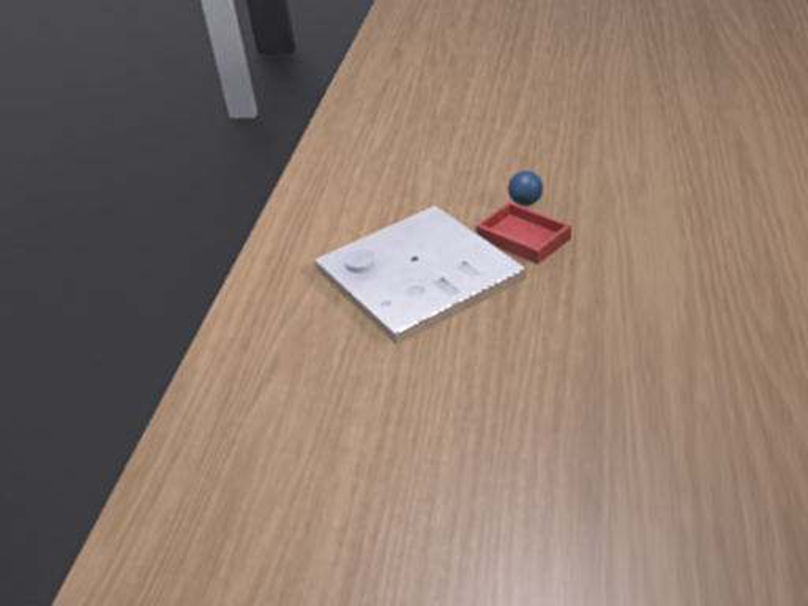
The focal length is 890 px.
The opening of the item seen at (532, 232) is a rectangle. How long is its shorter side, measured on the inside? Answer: 0.05 m
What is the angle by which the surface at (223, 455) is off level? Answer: 0°
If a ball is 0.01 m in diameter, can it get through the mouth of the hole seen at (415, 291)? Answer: yes
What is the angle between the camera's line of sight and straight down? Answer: 52°
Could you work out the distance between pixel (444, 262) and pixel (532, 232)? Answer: 0.11 m
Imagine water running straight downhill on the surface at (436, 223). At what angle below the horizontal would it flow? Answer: 0°
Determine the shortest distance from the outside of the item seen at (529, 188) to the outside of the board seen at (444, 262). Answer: 0.07 m
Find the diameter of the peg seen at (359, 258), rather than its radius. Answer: 0.03 m
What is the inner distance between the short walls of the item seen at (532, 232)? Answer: 0.08 m
